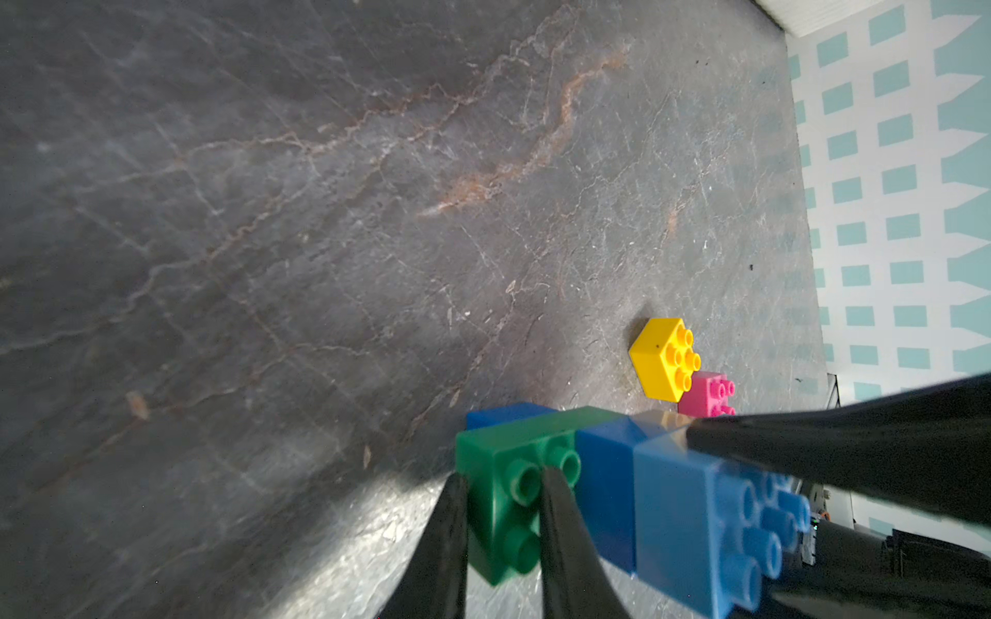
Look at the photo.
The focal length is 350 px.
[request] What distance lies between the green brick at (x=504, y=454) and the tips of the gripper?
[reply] 1.4 centimetres
